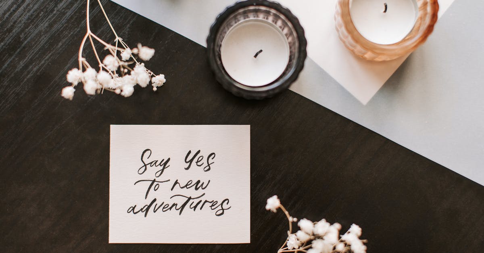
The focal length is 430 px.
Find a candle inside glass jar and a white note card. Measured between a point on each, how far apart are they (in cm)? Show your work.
Candle inside glass jar: at (254, 53), depth ≈ 24.1 cm
White note card: at (179, 184), depth ≈ 26.0 cm
Gap across the image ≈ 8.7 cm
Depth gap = 26.0 − 24.1 = 1.9 cm
Straight-line distance = √(gap across the image² + depth gap²) = √(8.7² + 1.9²) = 8.9 cm
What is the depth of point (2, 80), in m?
0.255
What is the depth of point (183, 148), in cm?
25.8
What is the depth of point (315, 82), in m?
0.253
